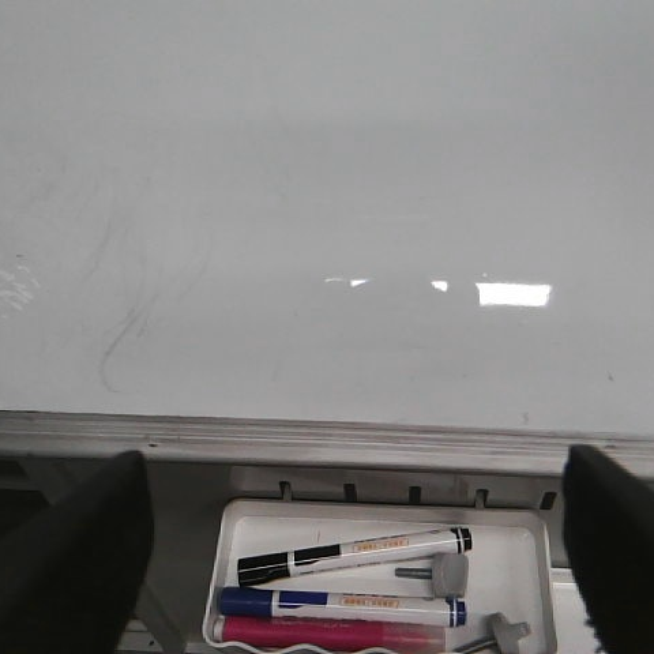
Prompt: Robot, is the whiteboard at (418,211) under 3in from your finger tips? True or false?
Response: false

